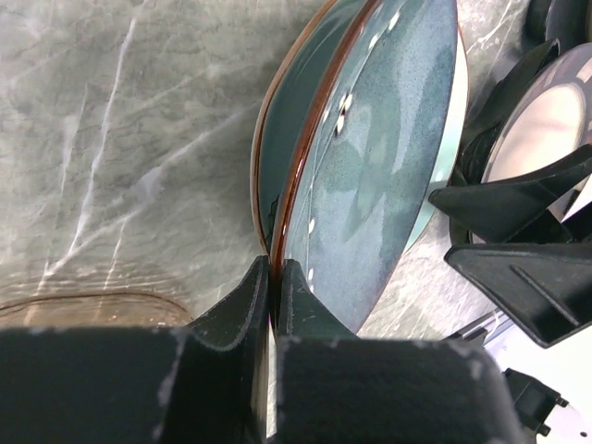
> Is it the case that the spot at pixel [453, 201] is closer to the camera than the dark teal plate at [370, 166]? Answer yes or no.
No
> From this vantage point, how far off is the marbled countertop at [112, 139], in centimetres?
Roughly 17.0 cm from the viewpoint.
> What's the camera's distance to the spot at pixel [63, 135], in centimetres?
15.8 cm.
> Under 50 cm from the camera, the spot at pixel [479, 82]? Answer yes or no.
Yes
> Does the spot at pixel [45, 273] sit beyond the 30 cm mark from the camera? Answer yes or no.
No
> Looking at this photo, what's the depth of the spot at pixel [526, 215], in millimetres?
Close to 278 mm.
